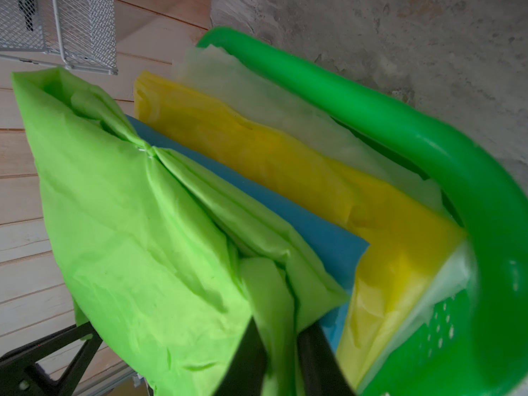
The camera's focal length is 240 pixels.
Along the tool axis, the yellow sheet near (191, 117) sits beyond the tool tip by 0.091 meters.
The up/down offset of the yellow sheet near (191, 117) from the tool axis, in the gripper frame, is 0.054 meters up.
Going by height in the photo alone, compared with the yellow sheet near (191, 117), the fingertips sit lower.
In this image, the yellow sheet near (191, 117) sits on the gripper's left.
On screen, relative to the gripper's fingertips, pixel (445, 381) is lower.
